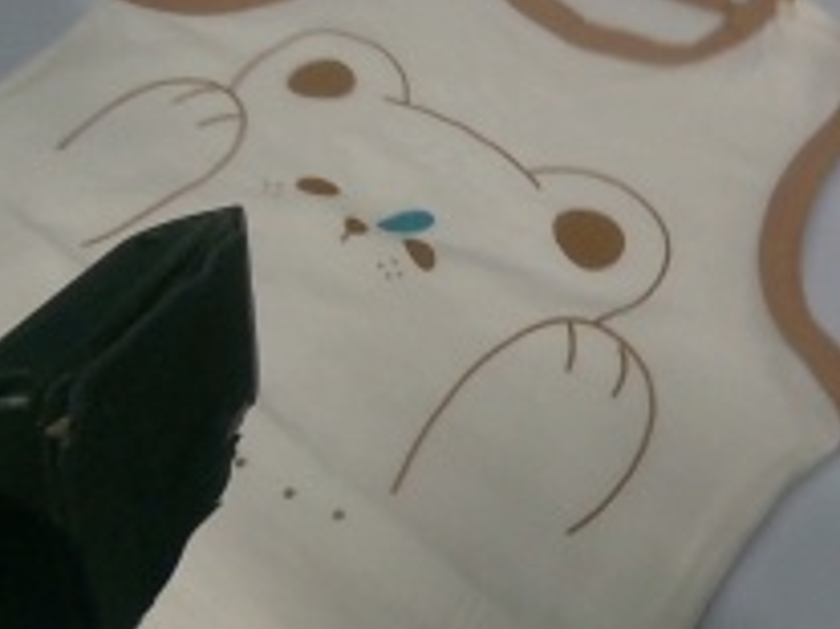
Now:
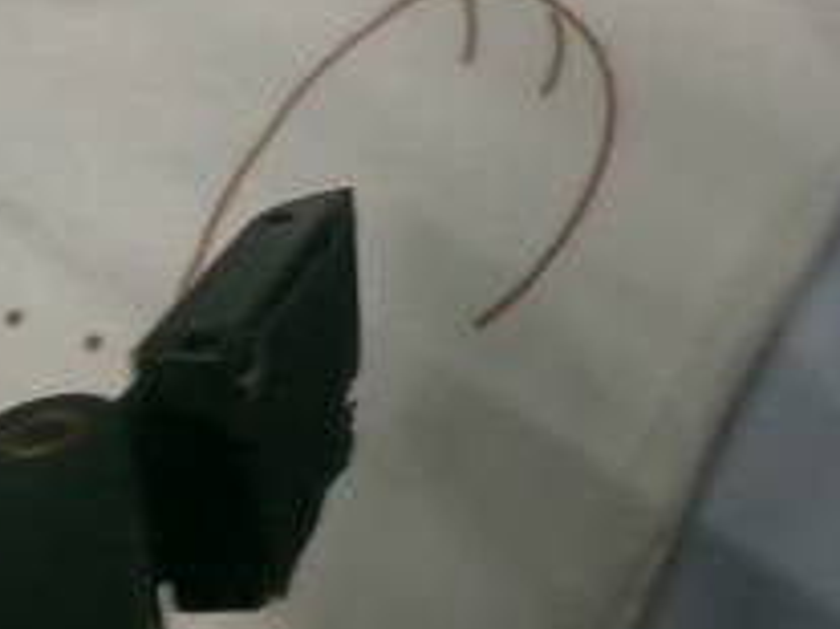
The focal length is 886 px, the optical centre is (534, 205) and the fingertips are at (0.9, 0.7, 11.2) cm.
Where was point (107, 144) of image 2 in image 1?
[349, 392]
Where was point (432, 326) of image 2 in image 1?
[538, 531]
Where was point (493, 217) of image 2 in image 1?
[581, 467]
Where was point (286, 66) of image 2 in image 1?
[460, 357]
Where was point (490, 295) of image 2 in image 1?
[577, 515]
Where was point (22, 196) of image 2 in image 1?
[296, 418]
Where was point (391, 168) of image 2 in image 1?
[521, 429]
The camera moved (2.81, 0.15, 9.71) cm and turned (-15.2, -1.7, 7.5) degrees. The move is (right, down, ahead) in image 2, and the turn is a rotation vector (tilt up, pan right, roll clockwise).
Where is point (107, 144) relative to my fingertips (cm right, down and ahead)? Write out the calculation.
Match in image 1: (349, 392)
Lens distortion: small
Corrected for the turn = (349, 392) rotated by (15.2, 1.7, -7.5) degrees = (390, 175)
Parallax in x = 390 − 107 = 283 px
Pixels from centre = 390 − 534 = -144 px
Depth = (focal length × move right − pixels from centre × move ahead) ÷ parallax = (886 × 2.81 − (-144) × 9.71) ÷ 283 = (2489.66 − (-1398.24)) ÷ 283 = 3887.9 ÷ 283 = 13.7 cm
Right of the camera = (x − centre x) × depth ÷ focal length = (107 − 534) × 13.7 ÷ 886 = -6.6 cm
Down from the camera = (y − centre y) × depth ÷ focal length = (144 − 205) × 13.7 ÷ 886 = -0.9 cm
From the fingertips = (right, down, depth) − fingertips = (-6.6, -0.9, 13.7) − (0.9, 0.7, 11.2) = (-7.5, -1.6, 2.5) cm
Between the fingers? no
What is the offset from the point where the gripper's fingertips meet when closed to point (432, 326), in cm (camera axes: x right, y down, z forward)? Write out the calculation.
Match in image 1: (538, 531)
Lens distortion: small
Corrected for the turn = (538, 531) rotated by (15.2, 1.7, -7.5) degrees = (589, 279)
Parallax in x = 589 − 432 = 157 px
Pixels from centre = 589 − 534 = 55 px
Depth = (focal length × move right − pixels from centre × move ahead) ÷ parallax = (886 × 2.81 − 55 × 9.71) ÷ 157 = (2489.66 − 534.05) ÷ 157 = 1955.61 ÷ 157 = 12.5 cm
Right of the camera = (x − centre x) × depth ÷ focal length = (432 − 534) × 12.5 ÷ 886 = -1.4 cm
Down from the camera = (y − centre y) × depth ÷ focal length = (326 − 205) × 12.5 ÷ 886 = 1.7 cm
From the fingertips = (right, down, depth) − fingertips = (-1.4, 1.7, 12.5) − (0.9, 0.7, 11.2) = (-2.3, 1.0, 1.3) cm
Between the fingers? maybe
